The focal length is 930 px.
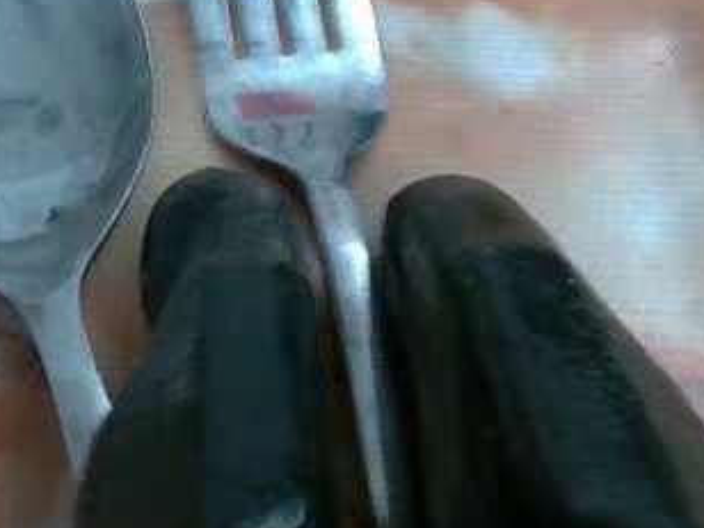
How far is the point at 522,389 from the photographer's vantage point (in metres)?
0.069

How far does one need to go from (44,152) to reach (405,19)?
5.1cm

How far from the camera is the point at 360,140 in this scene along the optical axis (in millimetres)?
113

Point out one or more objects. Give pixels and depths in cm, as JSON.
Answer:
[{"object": "shiny silver metal fork", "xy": [300, 97], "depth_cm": 11.4}]

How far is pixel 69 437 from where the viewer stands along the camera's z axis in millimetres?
90

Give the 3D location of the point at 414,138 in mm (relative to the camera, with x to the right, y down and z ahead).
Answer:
(7, -15, 114)

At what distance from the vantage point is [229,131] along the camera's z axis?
0.362 feet

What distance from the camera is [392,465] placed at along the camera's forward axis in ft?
0.326

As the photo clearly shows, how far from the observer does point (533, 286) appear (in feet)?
0.276

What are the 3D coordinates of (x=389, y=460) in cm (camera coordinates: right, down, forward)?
(0.4, 2.1, 10.0)

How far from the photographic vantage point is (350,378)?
0.107 metres

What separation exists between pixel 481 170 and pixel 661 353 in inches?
1.12

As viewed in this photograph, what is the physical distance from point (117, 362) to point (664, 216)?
0.216ft

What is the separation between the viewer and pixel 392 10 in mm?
124

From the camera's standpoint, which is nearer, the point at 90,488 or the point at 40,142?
the point at 90,488

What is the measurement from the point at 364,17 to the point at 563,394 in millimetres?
69

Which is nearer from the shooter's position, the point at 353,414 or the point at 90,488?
the point at 90,488
